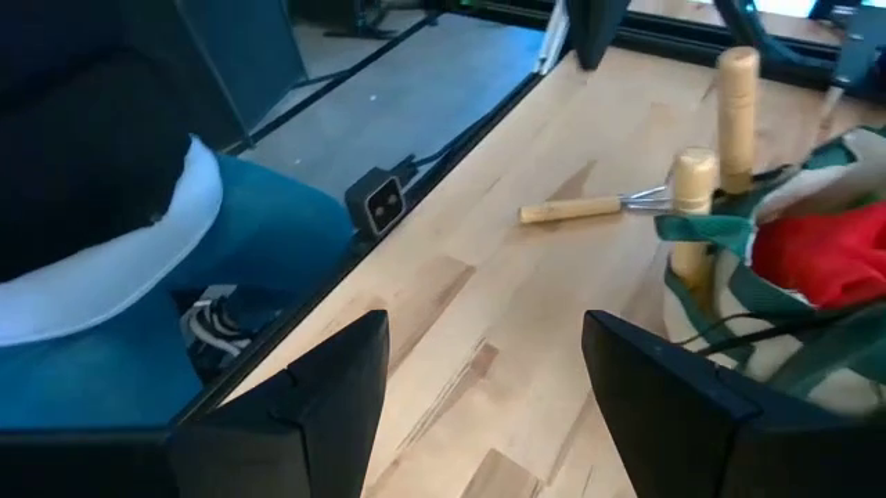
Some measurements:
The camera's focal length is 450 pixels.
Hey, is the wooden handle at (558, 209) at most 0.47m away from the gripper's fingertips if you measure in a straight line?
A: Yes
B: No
A
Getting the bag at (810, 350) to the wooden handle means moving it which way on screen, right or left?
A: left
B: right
A
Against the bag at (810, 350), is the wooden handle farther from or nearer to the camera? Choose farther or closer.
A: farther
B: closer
A
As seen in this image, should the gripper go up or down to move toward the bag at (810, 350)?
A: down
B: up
A
